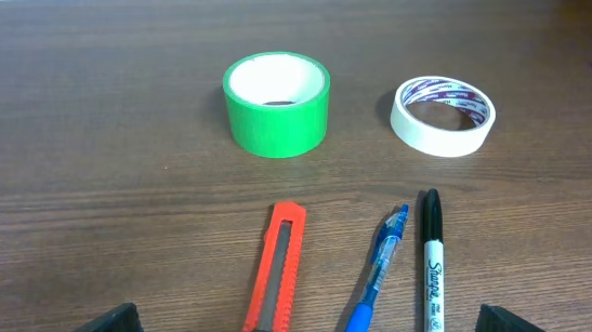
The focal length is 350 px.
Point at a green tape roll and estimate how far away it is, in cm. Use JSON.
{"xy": [277, 80], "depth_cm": 33.6}
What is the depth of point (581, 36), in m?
0.473
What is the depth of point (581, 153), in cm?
32.0
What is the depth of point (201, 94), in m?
0.361
